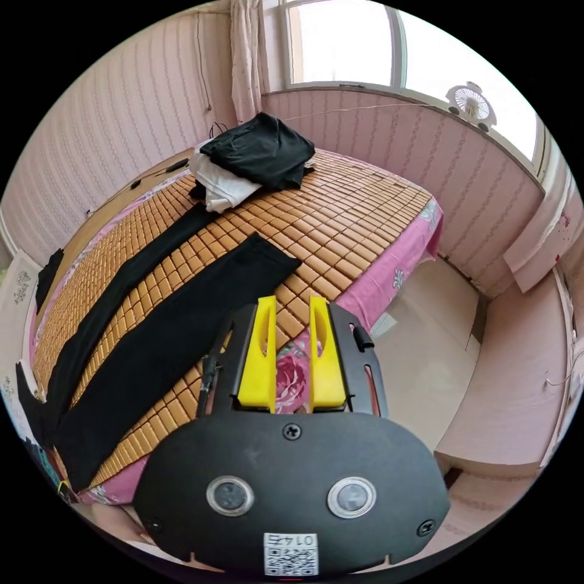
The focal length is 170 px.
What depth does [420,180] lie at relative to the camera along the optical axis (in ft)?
2.526

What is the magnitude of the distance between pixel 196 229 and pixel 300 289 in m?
0.294

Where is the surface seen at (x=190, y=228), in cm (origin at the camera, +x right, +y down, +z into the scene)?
(-24.6, -16.6, 34.7)

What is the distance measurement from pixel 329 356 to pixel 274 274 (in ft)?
0.692

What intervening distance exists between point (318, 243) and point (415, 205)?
13.99 inches

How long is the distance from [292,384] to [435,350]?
92.7cm

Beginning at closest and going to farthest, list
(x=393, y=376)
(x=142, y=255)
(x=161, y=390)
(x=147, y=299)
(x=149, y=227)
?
(x=161, y=390)
(x=147, y=299)
(x=142, y=255)
(x=149, y=227)
(x=393, y=376)

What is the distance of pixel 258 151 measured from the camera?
361 millimetres

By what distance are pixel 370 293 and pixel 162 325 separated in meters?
0.349

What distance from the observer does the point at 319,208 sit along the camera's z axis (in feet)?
1.183

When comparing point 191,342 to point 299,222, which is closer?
point 191,342

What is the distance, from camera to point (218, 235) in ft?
1.104

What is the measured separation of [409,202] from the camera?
0.387 m

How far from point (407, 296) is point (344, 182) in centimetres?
75.6

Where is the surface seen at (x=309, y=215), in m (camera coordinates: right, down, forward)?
(0.034, -0.178, 0.345)

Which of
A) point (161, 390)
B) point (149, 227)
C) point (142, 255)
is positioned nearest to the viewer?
point (161, 390)

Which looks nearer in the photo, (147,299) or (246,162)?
(147,299)

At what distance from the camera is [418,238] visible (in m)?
0.328

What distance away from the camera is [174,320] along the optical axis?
0.784 ft

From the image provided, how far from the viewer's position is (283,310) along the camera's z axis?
24.4 cm

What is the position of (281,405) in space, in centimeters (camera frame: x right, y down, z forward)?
(-1.5, 14.4, 20.3)

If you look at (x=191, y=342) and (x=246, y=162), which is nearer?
(x=191, y=342)

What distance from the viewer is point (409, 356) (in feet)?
2.336
